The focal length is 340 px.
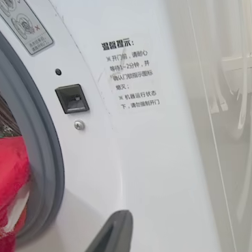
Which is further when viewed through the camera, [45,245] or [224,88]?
[45,245]

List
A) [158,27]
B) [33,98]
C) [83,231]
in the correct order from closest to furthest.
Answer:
[158,27], [33,98], [83,231]

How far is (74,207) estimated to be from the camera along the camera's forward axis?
327mm

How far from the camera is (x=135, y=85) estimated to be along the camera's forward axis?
0.723ft

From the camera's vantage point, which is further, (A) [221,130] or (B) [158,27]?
(A) [221,130]

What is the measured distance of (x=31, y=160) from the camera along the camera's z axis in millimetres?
310

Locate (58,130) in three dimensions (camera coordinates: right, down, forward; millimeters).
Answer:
(-54, 4, 287)

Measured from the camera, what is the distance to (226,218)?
11.32 inches

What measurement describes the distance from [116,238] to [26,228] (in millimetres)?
305

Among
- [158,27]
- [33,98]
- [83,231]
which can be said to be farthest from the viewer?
[83,231]

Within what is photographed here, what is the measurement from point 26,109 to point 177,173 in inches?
5.17

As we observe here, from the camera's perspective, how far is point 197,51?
23.5cm

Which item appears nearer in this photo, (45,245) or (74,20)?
(74,20)

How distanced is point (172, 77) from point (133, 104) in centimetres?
3.4

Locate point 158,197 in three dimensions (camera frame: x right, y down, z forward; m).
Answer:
(0.025, 0.056, 0.259)

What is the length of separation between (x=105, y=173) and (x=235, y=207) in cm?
14.7

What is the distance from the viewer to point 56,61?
0.836 ft

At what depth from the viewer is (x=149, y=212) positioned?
270 mm

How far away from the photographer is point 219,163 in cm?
27.6

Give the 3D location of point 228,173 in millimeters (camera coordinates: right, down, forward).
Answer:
(100, 46, 313)

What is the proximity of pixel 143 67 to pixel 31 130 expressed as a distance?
4.90 inches

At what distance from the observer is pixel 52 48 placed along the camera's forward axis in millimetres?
250

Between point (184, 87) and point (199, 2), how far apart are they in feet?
0.27
